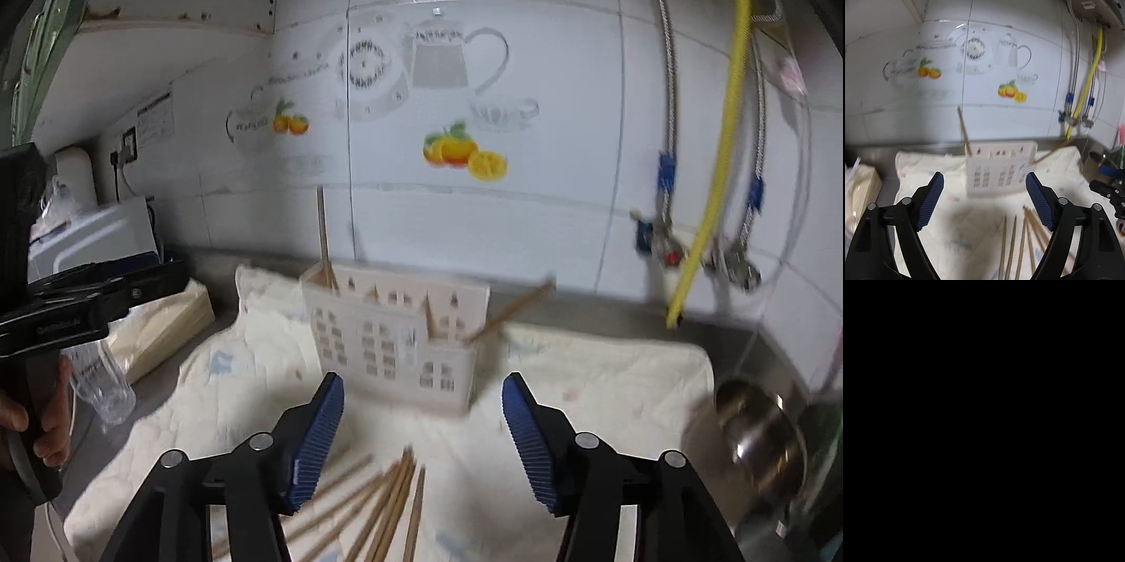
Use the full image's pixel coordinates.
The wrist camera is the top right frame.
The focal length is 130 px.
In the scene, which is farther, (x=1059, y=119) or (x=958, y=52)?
(x=1059, y=119)

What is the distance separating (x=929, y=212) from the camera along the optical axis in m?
0.08

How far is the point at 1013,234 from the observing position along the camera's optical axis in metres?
0.25

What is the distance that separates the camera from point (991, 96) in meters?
0.36

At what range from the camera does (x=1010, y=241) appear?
9.10 inches

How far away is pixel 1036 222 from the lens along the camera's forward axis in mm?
271

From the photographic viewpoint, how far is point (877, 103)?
279 millimetres

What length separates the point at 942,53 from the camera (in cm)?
27.5

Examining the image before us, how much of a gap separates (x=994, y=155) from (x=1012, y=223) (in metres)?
0.19

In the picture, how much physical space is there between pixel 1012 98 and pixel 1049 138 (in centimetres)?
23.2

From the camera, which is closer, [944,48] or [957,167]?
[944,48]

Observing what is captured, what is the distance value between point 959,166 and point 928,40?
0.37 m

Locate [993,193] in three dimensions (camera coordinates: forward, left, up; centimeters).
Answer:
(34.4, -2.2, -14.9)

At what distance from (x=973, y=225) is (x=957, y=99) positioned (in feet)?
1.07

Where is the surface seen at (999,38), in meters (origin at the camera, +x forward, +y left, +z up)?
(0.287, -0.039, 0.281)

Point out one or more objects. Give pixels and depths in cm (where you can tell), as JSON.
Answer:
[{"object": "cream cloth", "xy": [932, 172]}, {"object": "white plastic utensil holder", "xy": [996, 172], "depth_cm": 30.6}]

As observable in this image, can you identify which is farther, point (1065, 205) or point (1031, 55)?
point (1031, 55)

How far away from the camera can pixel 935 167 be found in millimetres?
362
